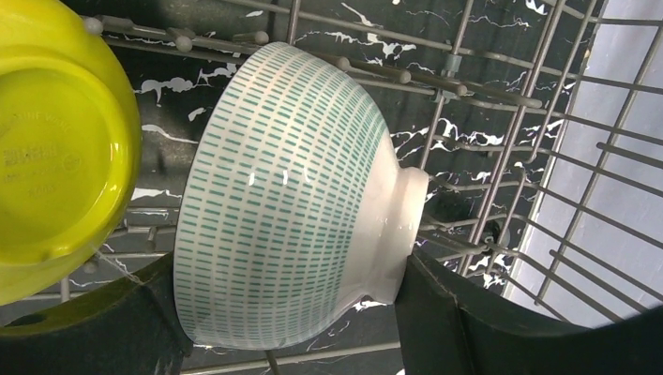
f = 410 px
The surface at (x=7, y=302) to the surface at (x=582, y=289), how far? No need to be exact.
~449 mm
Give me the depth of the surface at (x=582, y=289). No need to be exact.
I'd estimate 399 mm.
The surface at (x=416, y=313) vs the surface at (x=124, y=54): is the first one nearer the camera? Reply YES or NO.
YES
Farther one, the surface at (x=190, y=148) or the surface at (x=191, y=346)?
The surface at (x=190, y=148) is the farther one.
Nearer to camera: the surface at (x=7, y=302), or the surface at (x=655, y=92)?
Going with the surface at (x=7, y=302).
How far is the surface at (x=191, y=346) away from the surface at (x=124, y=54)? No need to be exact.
I get 174 mm.
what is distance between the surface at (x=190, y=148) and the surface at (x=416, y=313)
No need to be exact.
Roughly 196 mm in a straight line.
